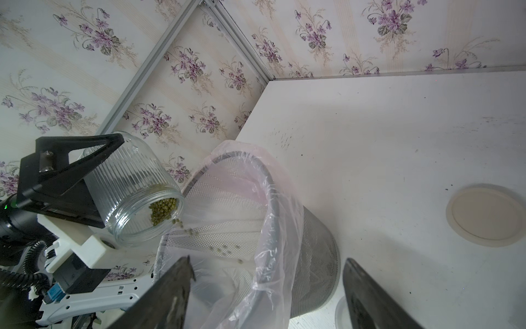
Input: Would the wide ribbed jar survive a crop that discards everything to the right of the gripper?
Output: Yes
Input: Poking the wide ribbed jar so it drifts toward the tan lid: right or left side, as the camera sees it?
Output: Left
Input: Going to the tan lid and then back again, does the gripper move rightward first, in the camera's view?
Output: Yes
